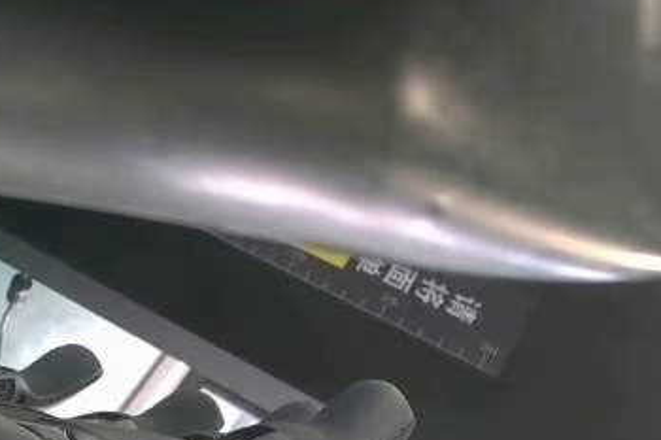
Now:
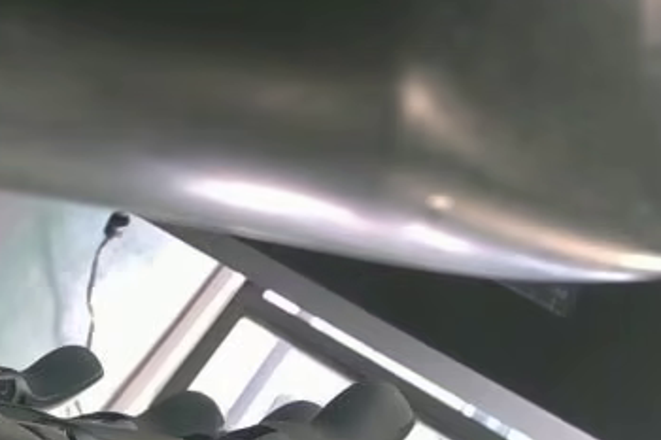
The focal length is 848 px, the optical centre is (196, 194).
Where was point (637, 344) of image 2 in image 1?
[578, 404]
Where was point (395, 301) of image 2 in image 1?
[313, 365]
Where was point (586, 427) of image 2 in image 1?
out of view
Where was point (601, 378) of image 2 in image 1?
out of view
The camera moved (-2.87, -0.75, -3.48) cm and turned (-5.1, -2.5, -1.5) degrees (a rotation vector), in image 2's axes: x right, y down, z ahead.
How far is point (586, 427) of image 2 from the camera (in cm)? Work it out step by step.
Match in image 1: out of view, so can't triangulate
Estimated depth ≈ 34.2 cm
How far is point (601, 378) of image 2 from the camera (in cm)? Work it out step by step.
Match in image 1: out of view, so can't triangulate
Estimated depth ≈ 35.3 cm
